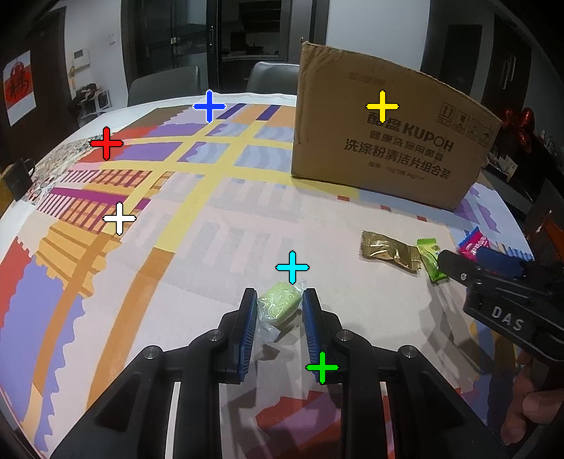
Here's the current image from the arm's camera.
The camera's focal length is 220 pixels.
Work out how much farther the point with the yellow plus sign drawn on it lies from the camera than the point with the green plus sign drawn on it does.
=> about 9.2 centimetres
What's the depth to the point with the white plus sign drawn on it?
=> about 19.2 centimetres
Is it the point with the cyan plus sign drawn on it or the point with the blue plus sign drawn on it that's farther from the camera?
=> the point with the blue plus sign drawn on it
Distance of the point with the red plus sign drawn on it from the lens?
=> about 34.6 centimetres
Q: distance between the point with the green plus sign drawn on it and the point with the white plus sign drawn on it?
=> about 24.1 centimetres
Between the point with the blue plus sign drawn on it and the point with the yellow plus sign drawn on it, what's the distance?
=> about 46.4 centimetres
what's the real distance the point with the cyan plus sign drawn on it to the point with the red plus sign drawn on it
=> about 51.1 centimetres
